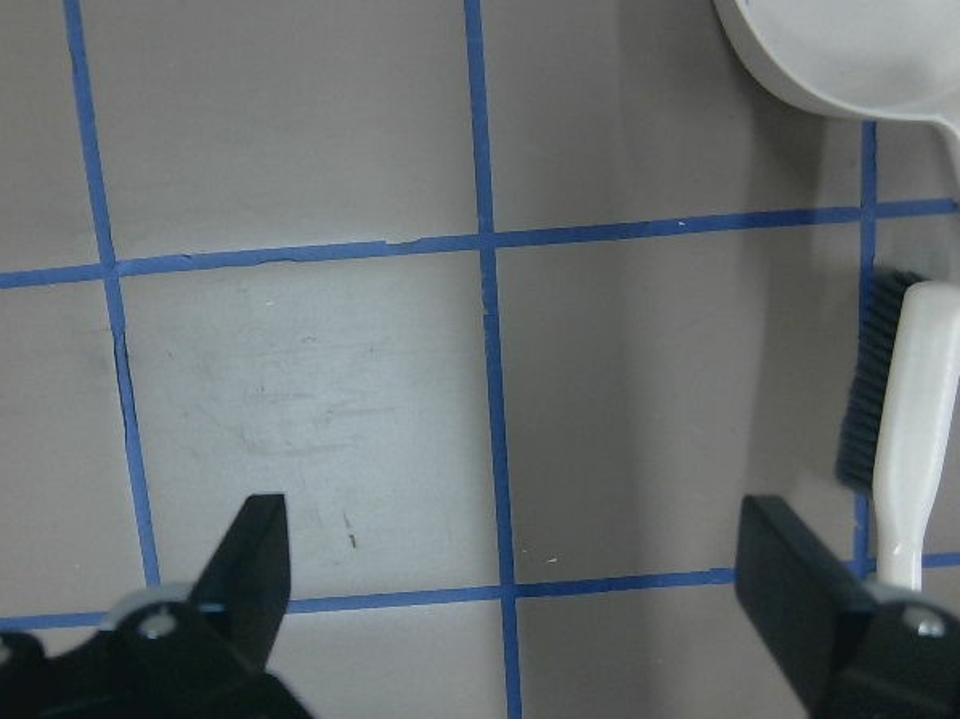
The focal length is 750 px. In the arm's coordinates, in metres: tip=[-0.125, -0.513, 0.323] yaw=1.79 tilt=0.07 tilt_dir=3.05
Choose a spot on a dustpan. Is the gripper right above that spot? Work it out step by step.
Dustpan: at (848, 32)
Where the gripper would land: (478, 323)
Error right in the picture ≈ 0.222 m
Error up in the picture ≈ 0.174 m
Picture right, in the arm's axes = (cos(yaw), sin(yaw)) = (cos(1.79), sin(1.79)) = (-0.217, 0.976)
Picture up, in the arm's axes = (-sin(yaw), cos(yaw)) = (-0.976, -0.217)
Move = error right × picture right + error up × picture up = 0.222 × (-0.217, 0.976) + 0.174 × (-0.976, -0.217) = (-0.218, 0.179) m
New position = tip + move = (-0.125, -0.513) + (-0.218, 0.179) = (-0.343, -0.334) m
Distance to move = √((-0.218)² + 0.179²) = 0.282 m
Lined up (within 0.02 m)? 0.282 ≥ 0.02, so no
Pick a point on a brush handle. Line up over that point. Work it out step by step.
Brush handle: at (925, 350)
Where the gripper would land: (478, 323)
Error right in the picture ≈ 0.251 m
Error up in the picture ≈ -0.012 m
Picture right, in the arm's axes = (cos(yaw), sin(yaw)) = (cos(1.79), sin(1.79)) = (-0.217, 0.976)
Picture up, in the arm's axes = (-sin(yaw), cos(yaw)) = (-0.976, -0.217)
Move = error right × picture right + error up × picture up = 0.251 × (-0.217, 0.976) + (-0.012) × (-0.976, -0.217) = (-0.043, 0.248) m
New position = tip + move = (-0.125, -0.513) + (-0.043, 0.248) = (-0.168, -0.265) m
Distance to move = √((-0.043)² + 0.248²) = 0.252 m
Lined up already (within 0.02 m)? 0.252 ≥ 0.02, so no
